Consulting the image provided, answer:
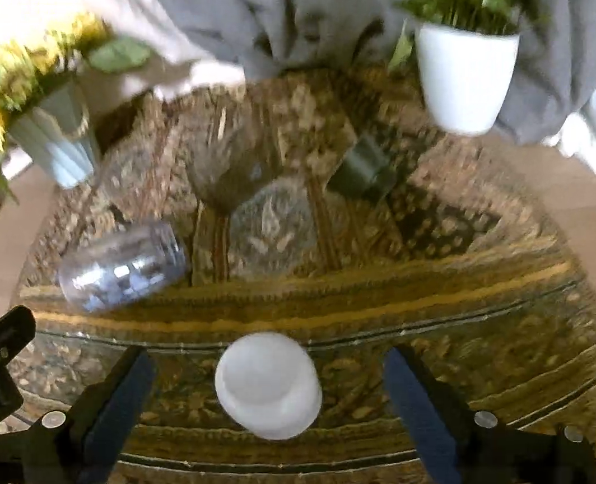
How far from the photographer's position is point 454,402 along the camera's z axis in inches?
3.05

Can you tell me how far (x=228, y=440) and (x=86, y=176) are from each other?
18.78 inches

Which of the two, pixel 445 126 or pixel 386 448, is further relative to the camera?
pixel 445 126

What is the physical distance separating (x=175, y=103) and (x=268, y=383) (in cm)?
55.0

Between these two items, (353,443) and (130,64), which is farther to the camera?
(130,64)

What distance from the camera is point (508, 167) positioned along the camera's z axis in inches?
14.62

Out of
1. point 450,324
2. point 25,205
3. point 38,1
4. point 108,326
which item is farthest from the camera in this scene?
point 25,205

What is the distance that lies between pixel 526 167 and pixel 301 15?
0.37m

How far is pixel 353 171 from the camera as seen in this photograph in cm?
32.5

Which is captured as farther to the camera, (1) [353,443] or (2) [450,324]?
(2) [450,324]

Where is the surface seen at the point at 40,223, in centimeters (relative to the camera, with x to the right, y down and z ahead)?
(-40.8, -3.3, 43.7)

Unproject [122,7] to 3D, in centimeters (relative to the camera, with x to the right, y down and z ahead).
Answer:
(-25.9, -36.8, 38.9)

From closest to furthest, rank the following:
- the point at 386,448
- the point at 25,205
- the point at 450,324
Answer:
1. the point at 386,448
2. the point at 450,324
3. the point at 25,205

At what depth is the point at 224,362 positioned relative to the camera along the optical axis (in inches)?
8.04

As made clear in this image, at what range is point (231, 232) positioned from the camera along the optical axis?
359 millimetres

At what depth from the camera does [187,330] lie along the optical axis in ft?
0.95

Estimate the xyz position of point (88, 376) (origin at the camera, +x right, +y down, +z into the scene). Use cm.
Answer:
(-19.7, 12.8, 26.6)

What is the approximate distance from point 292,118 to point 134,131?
293mm

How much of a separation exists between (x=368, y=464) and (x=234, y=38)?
549 mm

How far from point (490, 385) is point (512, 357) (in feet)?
0.11

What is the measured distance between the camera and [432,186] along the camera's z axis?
0.36 m

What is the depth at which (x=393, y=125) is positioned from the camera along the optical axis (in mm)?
448

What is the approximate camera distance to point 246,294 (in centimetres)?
30.7
